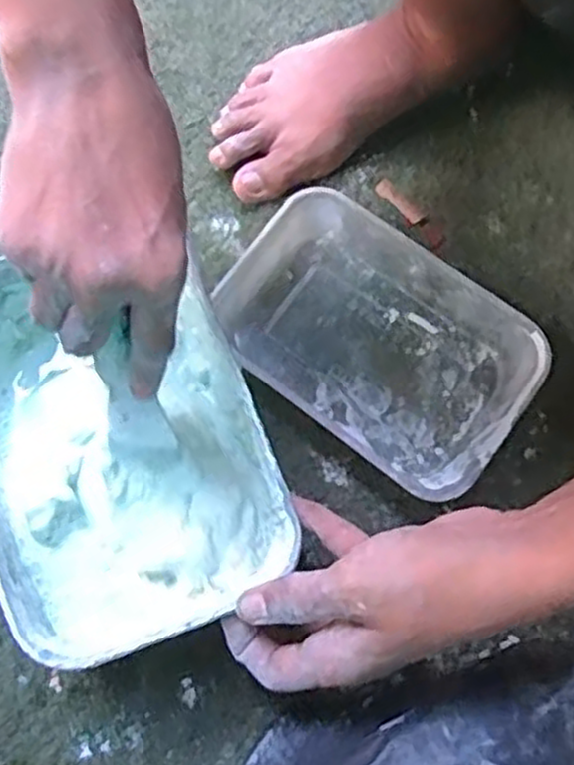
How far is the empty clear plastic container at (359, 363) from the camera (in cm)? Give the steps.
Edges: (249, 245), (508, 437)
Actual size ≈ 18.5 cm
Size in pixels = √((508 − 249)² + (437 − 245)²) = 322 px
Focal length ≈ 760 px
Distance from the camera = focal length × actual size ÷ size in pixels = 760 × 18.5 ÷ 322 = 43.7 cm
